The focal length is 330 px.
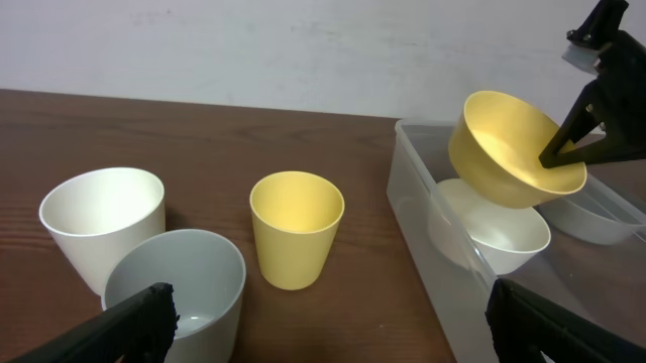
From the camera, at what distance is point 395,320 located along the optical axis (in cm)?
28.1

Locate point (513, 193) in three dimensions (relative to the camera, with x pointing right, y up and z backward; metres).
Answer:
(0.158, -0.009, -0.275)

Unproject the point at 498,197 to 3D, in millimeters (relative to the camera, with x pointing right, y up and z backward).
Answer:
(151, -13, -286)

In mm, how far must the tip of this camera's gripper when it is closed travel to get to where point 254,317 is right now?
196

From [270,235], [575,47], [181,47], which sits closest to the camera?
[270,235]

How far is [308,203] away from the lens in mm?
299

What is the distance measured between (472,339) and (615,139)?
18.6cm

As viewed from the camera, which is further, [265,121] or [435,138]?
[265,121]

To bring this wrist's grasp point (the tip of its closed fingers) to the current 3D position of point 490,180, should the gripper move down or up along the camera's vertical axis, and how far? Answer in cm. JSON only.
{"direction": "up", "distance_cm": 3.5}

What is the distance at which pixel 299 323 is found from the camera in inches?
10.53

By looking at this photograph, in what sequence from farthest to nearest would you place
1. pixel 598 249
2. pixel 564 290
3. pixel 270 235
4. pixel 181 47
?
1. pixel 181 47
2. pixel 598 249
3. pixel 564 290
4. pixel 270 235

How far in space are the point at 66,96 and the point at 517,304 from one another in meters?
0.68

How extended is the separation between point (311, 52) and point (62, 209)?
1.389 feet

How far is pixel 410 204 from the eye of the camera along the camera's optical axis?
33.4cm

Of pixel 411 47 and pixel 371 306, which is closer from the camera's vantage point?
pixel 371 306

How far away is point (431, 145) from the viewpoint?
395 millimetres

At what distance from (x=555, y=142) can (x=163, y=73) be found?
0.56m

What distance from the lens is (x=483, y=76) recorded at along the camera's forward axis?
0.60 m

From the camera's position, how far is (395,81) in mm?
589

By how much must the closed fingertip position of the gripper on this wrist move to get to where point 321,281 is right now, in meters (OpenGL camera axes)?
(-0.003, -0.059, -0.209)

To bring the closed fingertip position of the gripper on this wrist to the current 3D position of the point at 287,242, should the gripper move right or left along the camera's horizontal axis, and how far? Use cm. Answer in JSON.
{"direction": "left", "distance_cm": 2.7}

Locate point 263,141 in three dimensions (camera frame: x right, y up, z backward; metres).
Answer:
(-0.094, 0.062, -0.498)

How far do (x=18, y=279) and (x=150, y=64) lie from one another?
38.5 centimetres

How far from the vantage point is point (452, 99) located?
61.9 centimetres

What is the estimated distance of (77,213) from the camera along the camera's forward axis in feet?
0.82

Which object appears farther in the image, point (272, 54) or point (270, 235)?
point (272, 54)

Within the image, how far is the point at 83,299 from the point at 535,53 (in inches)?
28.79
